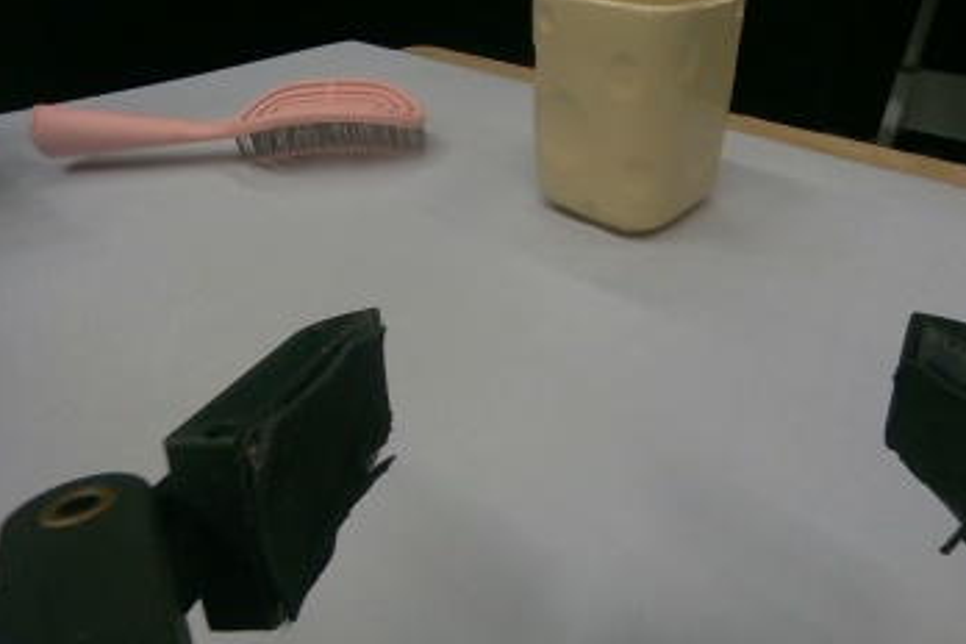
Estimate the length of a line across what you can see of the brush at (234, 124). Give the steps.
Physical size ≈ 22.4 cm
Opposite edges: (31, 138), (419, 112)
Apparent size = √((419 − 31)² + (138 − 112)²) = 389 px
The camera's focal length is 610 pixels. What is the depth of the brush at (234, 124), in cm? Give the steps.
Depth = focal length × physical size / apparent size = 610 × 22.4 / 389 = 35.1 cm
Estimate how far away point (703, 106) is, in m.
0.292
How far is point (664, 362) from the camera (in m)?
0.237
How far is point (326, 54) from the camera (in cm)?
60.5
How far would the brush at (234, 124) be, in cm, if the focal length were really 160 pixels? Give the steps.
Depth = focal length × physical size / apparent size = 160 × 22.4 / 389 = 9.2 cm
